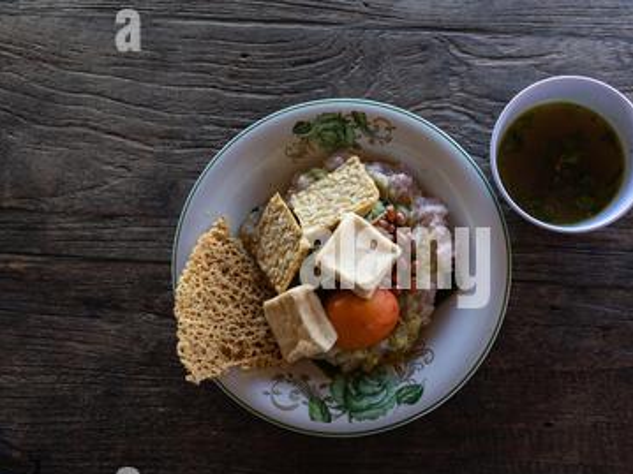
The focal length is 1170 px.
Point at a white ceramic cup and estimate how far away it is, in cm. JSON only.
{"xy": [605, 110], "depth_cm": 81.4}
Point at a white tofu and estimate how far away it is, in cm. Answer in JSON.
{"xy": [358, 256], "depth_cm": 75.6}
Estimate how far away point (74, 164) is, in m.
0.855
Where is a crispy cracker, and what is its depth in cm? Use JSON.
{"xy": [223, 309], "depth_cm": 78.2}
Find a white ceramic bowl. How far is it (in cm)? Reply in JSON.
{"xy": [450, 321], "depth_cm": 80.0}
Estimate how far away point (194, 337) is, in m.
0.772
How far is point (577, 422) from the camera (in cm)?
84.6
